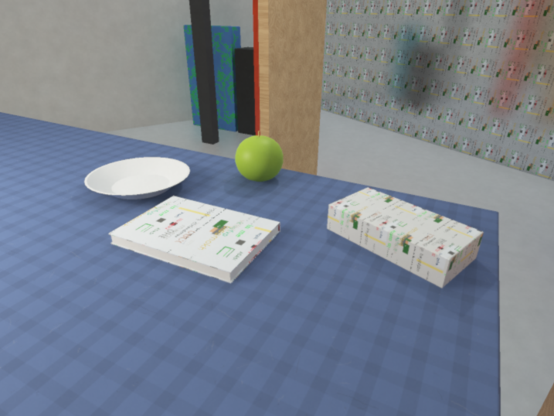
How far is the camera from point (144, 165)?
0.696 meters

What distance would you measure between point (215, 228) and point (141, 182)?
0.765 ft

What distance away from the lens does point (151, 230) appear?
0.489m

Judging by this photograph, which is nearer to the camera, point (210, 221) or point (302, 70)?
point (210, 221)

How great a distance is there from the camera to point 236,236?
47.6 centimetres

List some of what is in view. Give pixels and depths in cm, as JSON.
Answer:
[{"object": "book", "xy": [198, 236], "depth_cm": 47.4}, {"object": "box", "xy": [406, 234], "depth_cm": 43.4}, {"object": "plate", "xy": [137, 177], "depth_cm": 67.2}]

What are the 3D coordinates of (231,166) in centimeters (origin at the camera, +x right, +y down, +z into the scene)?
(-8.9, -8.1, 73.3)

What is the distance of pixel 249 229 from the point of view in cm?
49.1

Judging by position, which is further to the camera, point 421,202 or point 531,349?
point 531,349

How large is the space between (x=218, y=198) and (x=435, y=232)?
333mm

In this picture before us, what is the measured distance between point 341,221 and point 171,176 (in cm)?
33.0

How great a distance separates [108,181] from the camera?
0.645 metres

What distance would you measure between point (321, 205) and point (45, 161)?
55.9cm

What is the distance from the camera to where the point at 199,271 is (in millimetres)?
433

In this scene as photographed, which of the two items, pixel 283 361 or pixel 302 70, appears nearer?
pixel 283 361

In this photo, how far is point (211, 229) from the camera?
491 mm

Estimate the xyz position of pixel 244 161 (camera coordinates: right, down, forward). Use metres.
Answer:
(-0.054, -0.078, 0.627)

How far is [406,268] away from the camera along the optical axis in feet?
1.432
